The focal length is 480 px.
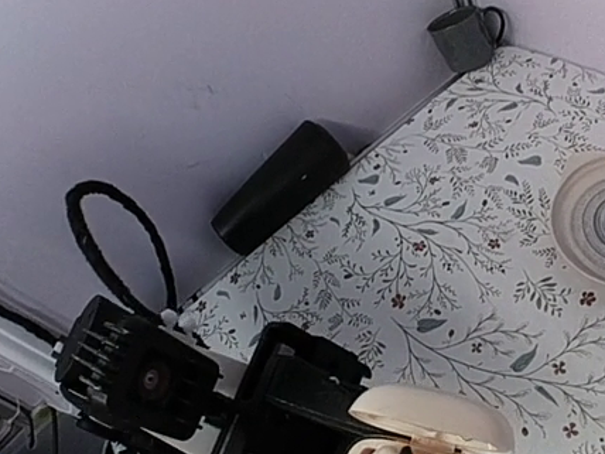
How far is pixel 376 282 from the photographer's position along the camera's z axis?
55.9 centimetres

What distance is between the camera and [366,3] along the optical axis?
26.60 inches

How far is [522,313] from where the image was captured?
17.61 inches

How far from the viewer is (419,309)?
0.510 metres

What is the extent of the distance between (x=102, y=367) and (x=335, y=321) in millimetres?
424

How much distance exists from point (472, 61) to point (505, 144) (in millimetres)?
203

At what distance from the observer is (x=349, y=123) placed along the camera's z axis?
76.9 centimetres

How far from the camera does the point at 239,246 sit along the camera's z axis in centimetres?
69.1

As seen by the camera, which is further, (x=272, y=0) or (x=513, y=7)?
(x=513, y=7)

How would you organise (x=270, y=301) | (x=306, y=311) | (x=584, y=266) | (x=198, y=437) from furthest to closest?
1. (x=270, y=301)
2. (x=306, y=311)
3. (x=584, y=266)
4. (x=198, y=437)

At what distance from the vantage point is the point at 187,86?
614 mm

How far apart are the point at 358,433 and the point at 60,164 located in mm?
553

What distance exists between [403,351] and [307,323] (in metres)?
0.130

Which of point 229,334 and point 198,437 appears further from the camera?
point 229,334

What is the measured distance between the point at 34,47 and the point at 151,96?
16.9cm

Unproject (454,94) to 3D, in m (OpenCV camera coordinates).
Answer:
(0.237, -0.210, 0.714)

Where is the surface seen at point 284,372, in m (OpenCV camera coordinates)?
(-0.008, 0.060, 0.194)

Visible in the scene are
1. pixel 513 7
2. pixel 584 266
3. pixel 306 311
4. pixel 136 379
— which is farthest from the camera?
pixel 513 7

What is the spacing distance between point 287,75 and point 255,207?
0.195 m

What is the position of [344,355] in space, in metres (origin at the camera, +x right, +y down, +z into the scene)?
(0.020, 0.063, 0.230)

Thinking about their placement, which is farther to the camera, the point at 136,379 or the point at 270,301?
the point at 270,301

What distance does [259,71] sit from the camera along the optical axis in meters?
0.653

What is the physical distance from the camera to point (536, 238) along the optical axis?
1.611 feet
